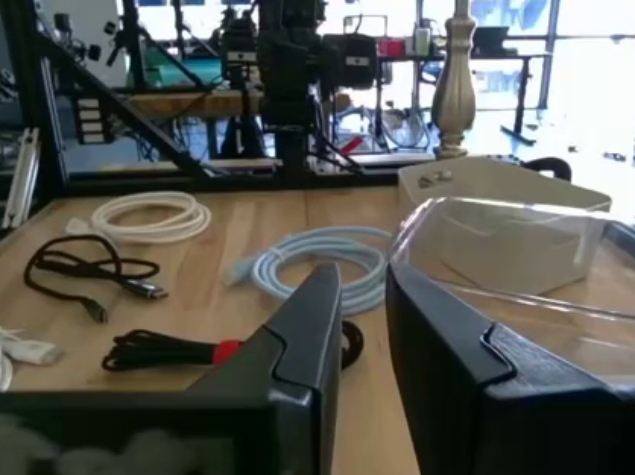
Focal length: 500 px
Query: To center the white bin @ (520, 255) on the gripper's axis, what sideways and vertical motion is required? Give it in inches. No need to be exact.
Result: 6 inches right, then 6 inches down
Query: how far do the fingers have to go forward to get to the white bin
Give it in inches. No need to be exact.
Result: around 12 inches
